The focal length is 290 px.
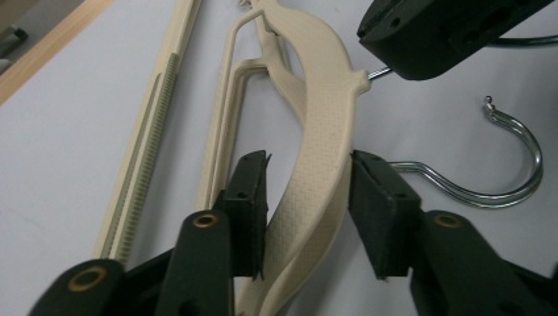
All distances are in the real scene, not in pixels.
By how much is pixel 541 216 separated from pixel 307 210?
0.341 ft

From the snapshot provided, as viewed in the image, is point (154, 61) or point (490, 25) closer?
point (490, 25)

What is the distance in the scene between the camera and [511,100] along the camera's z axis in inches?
5.46

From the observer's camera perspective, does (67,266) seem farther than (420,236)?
Yes

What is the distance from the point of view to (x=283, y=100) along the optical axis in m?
0.17

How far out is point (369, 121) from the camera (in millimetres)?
152

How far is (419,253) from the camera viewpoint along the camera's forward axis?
0.07m

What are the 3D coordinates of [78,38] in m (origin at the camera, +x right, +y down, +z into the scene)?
(-0.185, -0.109, 0.260)

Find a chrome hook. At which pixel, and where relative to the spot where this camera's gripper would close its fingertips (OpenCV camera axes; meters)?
(486, 198), offset (0.079, 0.010, 0.008)

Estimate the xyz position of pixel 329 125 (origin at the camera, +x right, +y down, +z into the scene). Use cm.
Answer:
(1.7, -1.1, 9.6)

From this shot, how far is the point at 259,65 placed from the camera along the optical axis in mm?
184

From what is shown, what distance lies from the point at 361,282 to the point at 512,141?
95mm

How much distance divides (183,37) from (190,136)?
89 millimetres

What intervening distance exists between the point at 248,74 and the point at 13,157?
185mm

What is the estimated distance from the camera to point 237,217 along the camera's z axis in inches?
2.85

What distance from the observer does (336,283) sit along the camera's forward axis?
0.12m

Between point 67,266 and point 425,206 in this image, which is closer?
point 425,206

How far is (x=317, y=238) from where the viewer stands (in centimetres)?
11.5
